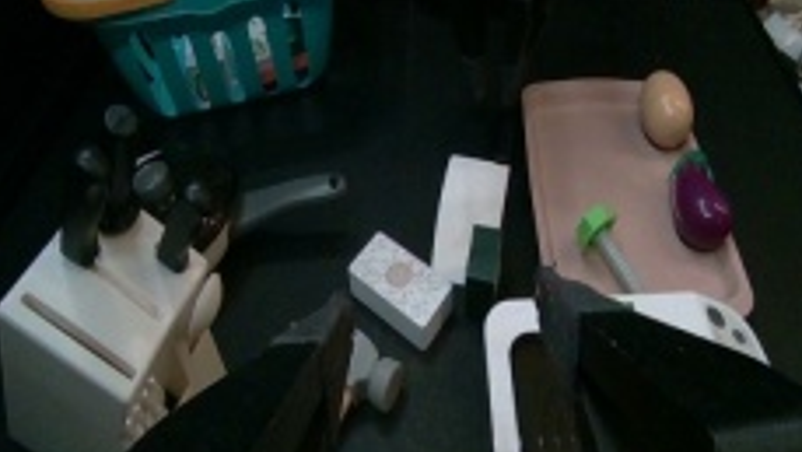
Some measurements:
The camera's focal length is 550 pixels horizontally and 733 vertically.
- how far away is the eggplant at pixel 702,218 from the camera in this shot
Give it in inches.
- 15.6 inches
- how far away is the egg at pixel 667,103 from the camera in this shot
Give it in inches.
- 18.1 inches
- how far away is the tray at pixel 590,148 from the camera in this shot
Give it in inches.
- 18.8 inches
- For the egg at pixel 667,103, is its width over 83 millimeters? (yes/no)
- no
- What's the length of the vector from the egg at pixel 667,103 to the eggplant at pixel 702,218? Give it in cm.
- 9.7 centimeters
